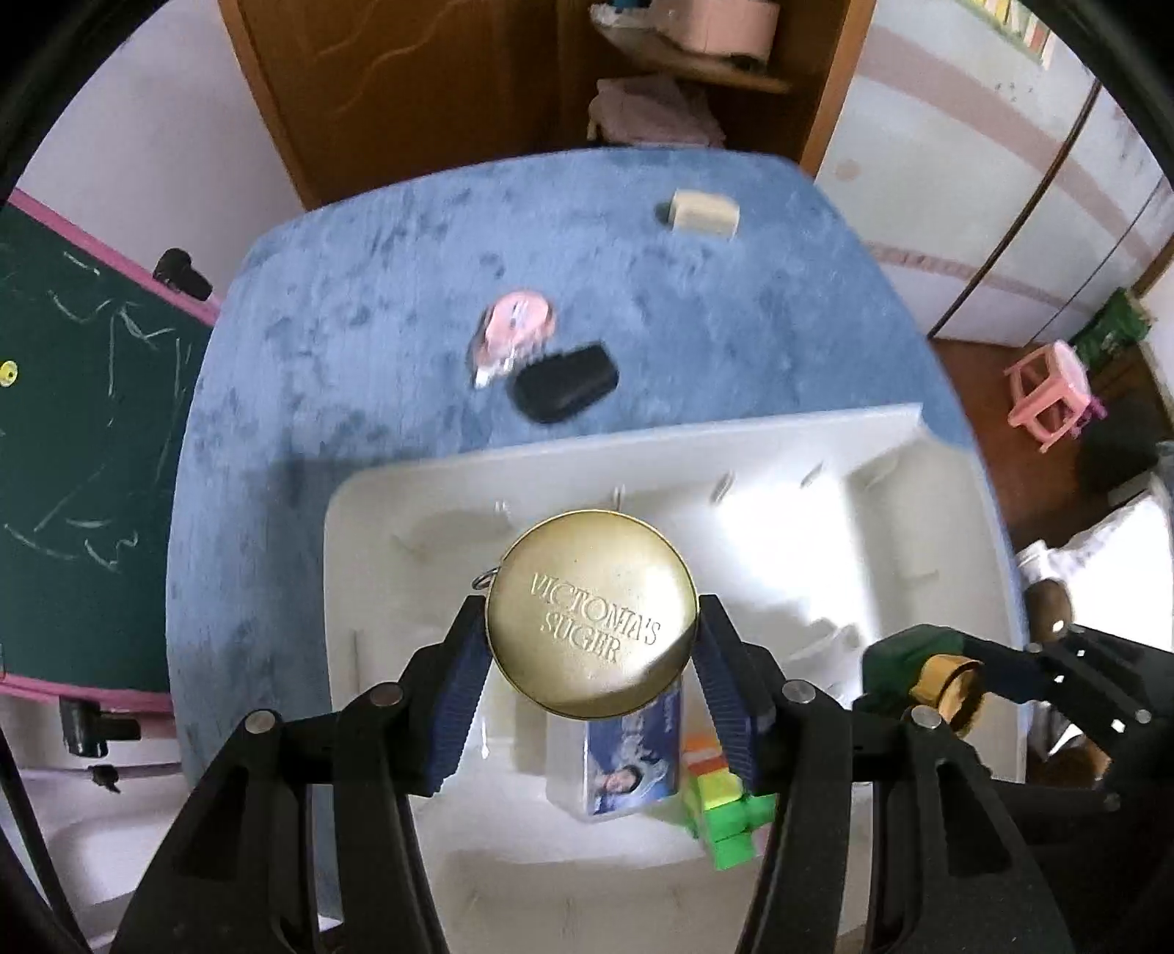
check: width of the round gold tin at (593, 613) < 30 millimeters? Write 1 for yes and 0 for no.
0
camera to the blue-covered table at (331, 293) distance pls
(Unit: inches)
12.3 inches.
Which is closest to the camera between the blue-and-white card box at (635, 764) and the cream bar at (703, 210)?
The blue-and-white card box.
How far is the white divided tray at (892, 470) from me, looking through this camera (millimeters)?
226 millimeters.
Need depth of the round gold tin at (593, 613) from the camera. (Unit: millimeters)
101 millimeters.
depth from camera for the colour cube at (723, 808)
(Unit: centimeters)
14.8 centimeters.
